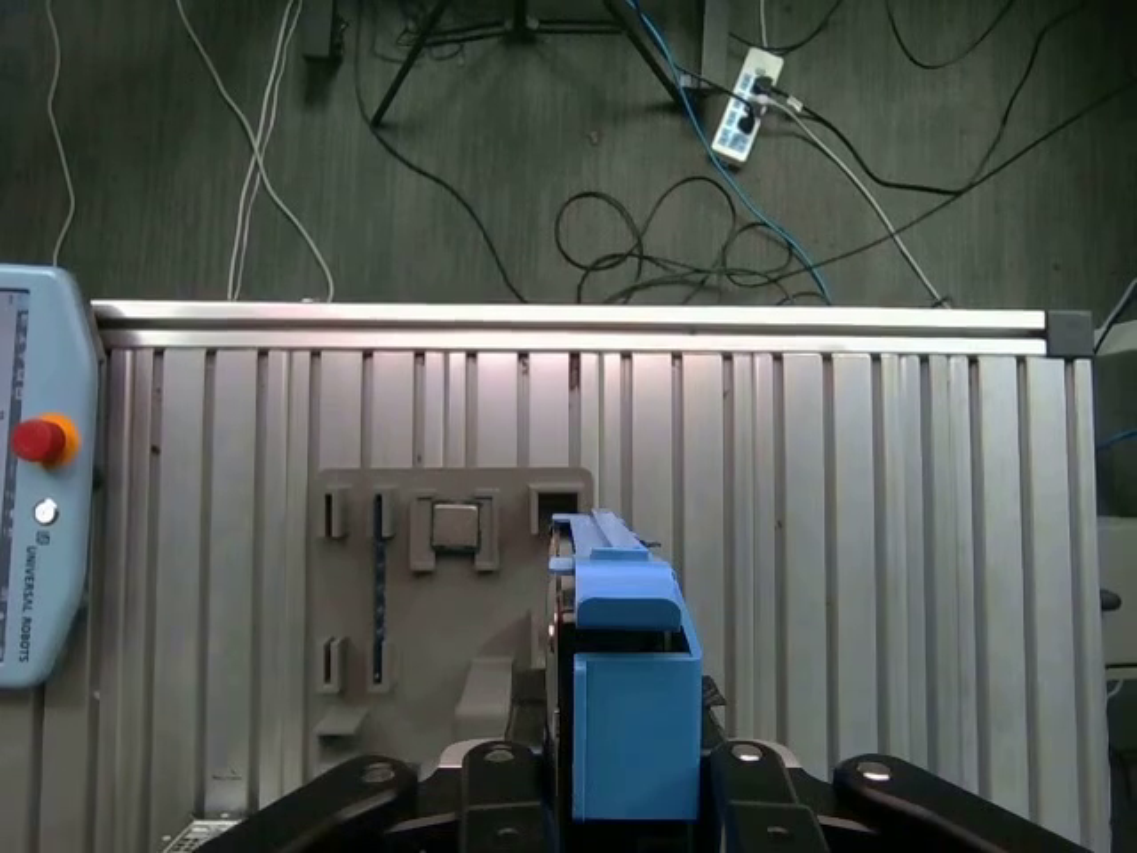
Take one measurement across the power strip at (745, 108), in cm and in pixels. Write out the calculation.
Real span ~ 24.3 cm
Endpoints: (726, 160), (767, 52)
Span in the image = sqrt((767 - 726)**2 + (160 - 52)**2) = 116 px
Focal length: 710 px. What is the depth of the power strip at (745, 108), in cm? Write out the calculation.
Depth = focal length * real span / span in the image = 710 * 24.3 / 116 = 148.7 cm
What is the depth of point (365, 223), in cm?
139.9
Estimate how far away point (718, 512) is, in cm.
54.9
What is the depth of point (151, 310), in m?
0.540
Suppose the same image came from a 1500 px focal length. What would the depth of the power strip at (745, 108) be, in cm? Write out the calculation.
Depth = focal length * real span / span in the image = 1500 * 24.3 / 116 = 314.2 cm
